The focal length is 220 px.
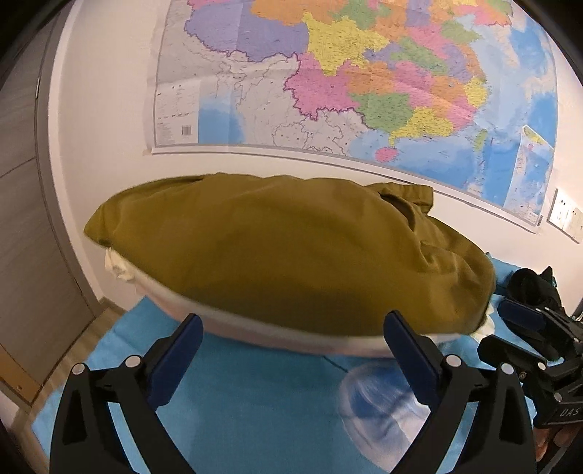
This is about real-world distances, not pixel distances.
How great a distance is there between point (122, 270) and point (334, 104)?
40.0 centimetres

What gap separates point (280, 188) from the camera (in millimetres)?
240

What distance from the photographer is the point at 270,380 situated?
18.5 centimetres

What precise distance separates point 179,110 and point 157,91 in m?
0.100

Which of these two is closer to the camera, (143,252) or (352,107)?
(143,252)

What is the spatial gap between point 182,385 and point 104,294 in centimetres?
112.6

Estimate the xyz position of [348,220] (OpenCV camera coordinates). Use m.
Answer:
(0.054, -0.028, 0.210)

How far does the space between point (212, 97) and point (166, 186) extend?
0.235 m

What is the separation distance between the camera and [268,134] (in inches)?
14.36

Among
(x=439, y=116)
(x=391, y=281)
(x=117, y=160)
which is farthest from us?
(x=117, y=160)

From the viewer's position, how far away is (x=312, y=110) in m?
0.324

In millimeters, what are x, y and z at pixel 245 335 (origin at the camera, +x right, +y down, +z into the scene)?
(-46, 85, 209)

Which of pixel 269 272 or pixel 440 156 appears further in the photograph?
pixel 440 156

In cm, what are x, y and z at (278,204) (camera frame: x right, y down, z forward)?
(-1.3, -4.5, 22.4)

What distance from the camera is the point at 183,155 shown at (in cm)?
41.1

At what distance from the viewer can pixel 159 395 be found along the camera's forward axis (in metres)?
0.058

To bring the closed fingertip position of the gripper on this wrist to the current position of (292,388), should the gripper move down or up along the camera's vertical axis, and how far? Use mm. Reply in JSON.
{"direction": "down", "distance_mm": 93}

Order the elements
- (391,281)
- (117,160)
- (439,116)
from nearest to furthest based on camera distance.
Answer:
(391,281) → (439,116) → (117,160)

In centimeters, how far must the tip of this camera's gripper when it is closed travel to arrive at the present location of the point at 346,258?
7.5

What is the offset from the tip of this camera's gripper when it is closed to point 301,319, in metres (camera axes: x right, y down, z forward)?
(0.008, 0.019, 0.037)

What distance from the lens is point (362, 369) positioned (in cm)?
19.9

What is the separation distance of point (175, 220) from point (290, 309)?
0.472 feet

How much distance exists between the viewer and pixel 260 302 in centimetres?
16.7

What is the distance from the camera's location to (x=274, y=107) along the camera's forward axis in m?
0.337

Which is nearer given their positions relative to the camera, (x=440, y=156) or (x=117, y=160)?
(x=440, y=156)

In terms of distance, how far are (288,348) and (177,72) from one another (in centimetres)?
54.5

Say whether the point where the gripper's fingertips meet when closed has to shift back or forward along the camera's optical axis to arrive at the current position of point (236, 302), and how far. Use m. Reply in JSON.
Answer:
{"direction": "forward", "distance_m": 0.038}
